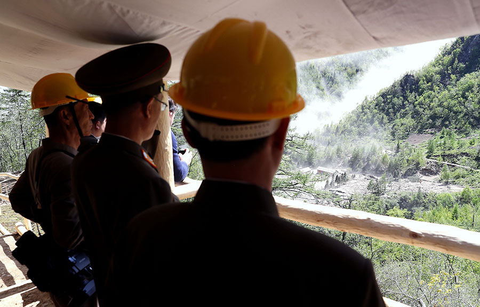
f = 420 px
The dark green uniform collar at (236,197) is at a depth of seven hundred fifty-six millimetres.
The 3D distance between the dark green uniform collar at (236,197) and the yellow hard hat at (239,74) comes to two hundred twenty-five millimetres.
Measured from the camera, the spot at (160,190) sits behind the spot at (217,138) by three hundred ninety millimetres.
The yellow hard hat at (239,74) sits seven hundred sixty-eight millimetres from the camera.
The distance between the camera and the spot at (247,226) comes out to seven hundred nineteen millimetres.
